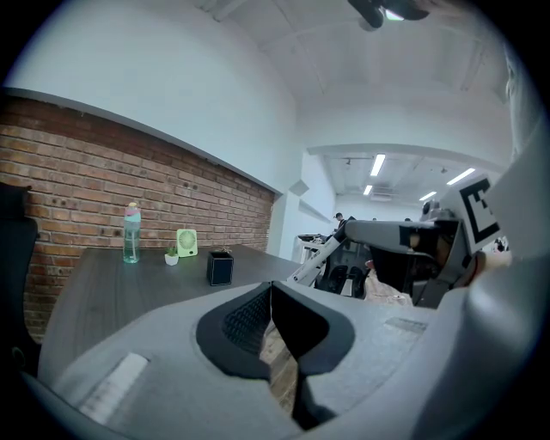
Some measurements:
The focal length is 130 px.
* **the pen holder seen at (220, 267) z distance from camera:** 18.8 in
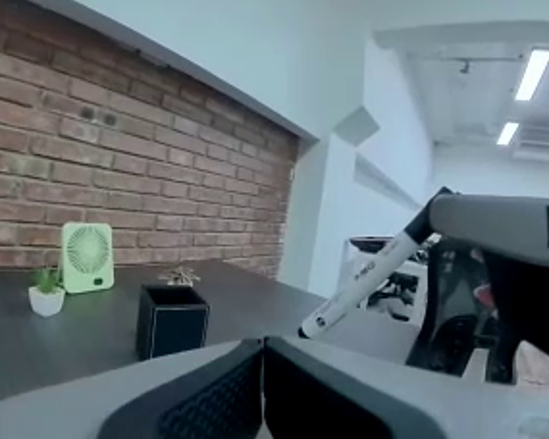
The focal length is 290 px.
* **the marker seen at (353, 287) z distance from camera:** 6.9 in
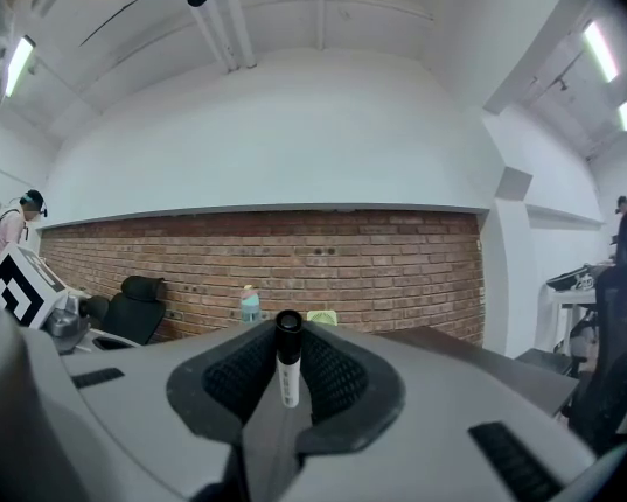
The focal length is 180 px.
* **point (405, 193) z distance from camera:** 34.6 in
